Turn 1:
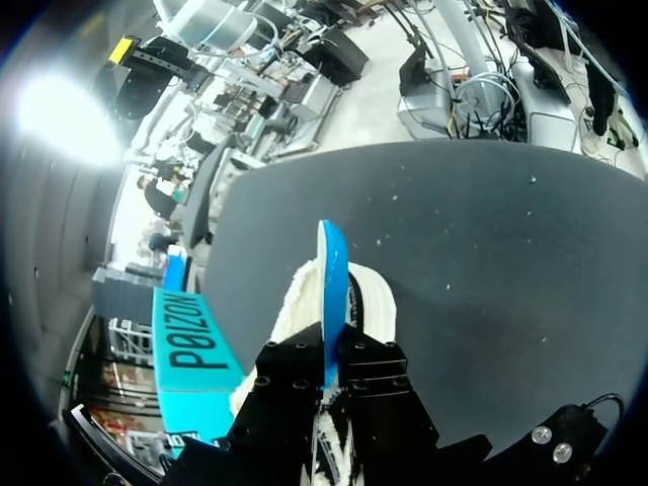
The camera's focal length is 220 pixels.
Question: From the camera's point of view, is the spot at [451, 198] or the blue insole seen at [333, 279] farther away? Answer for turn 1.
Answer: spot at [451, 198]

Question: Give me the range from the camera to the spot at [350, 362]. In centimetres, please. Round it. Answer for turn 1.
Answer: 8

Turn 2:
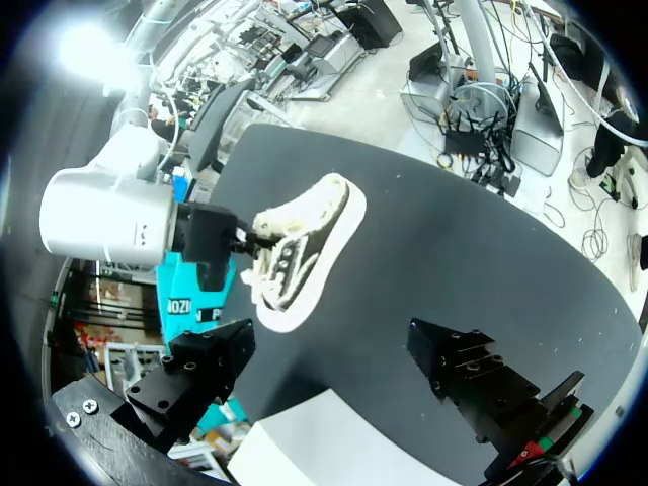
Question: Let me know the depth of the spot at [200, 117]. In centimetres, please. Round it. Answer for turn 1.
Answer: 261

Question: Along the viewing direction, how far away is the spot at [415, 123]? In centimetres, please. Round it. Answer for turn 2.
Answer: 95

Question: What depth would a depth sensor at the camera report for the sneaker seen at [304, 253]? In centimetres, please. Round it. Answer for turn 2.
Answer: 27

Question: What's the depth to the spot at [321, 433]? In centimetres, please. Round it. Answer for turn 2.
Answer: 19

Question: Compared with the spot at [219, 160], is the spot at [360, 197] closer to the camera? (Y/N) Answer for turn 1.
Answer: Y.

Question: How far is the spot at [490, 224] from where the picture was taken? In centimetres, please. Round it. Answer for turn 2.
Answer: 20

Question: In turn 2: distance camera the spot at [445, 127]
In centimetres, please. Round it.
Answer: 80

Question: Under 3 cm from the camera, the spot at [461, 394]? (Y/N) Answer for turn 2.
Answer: N.

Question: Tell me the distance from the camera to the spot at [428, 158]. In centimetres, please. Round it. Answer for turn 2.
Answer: 90

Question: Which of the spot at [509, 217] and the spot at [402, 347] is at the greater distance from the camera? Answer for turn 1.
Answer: spot at [402, 347]

